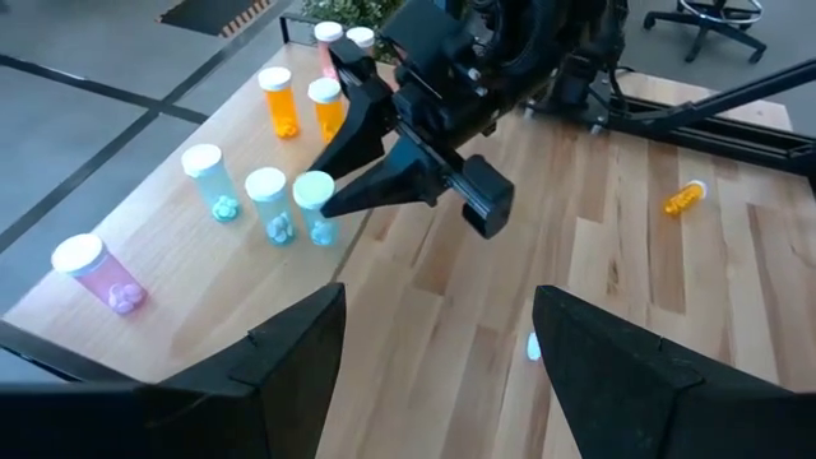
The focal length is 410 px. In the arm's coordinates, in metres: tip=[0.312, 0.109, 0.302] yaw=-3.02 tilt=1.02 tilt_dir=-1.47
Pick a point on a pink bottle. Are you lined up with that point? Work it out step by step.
Pink bottle: at (83, 260)
Going straight down, the gripper lands: below the picture
Offset right in the picture ≈ -0.199 m
Offset up in the picture ≈ 0.084 m
Picture right, in the arm's axes = (cos(yaw), sin(yaw)) = (cos(-3.02), sin(-3.02)) = (-0.993, -0.121)
Picture up, in the arm's axes = (-sin(yaw), cos(yaw)) = (0.121, -0.993)
Move = offset right × picture right + offset up × picture up = -0.199 × (-0.993, -0.121) + 0.084 × (0.121, -0.993) = (0.208, -0.059) m
Goal = tip + move = (0.312, 0.109) + (0.208, -0.059) = (0.520, 0.050) m
Length of the move = √(0.208² + (-0.059)²) = 0.216 m
Lined up (within 0.02 m)? 0.216 ≥ 0.02, so no
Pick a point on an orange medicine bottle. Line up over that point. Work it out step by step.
Orange medicine bottle: at (273, 77)
Going straight down, the gripper lands: below the picture
Offset right in the picture ≈ -0.125 m
Offset up in the picture ≈ 0.272 m
Picture right, in the arm's axes = (cos(yaw), sin(yaw)) = (cos(-3.02), sin(-3.02)) = (-0.993, -0.121)
Picture up, in the arm's axes = (-sin(yaw), cos(yaw)) = (0.121, -0.993)
Move = offset right × picture right + offset up × picture up = -0.125 × (-0.993, -0.121) + 0.272 × (0.121, -0.993) = (0.157, -0.255) m
Goal = tip + move = (0.312, 0.109) + (0.157, -0.255) = (0.469, -0.146) m
Length of the move = √(0.157² + (-0.255)²) = 0.299 m
Lined up before the move (within 0.02 m)? 0.299 ≥ 0.02, so no
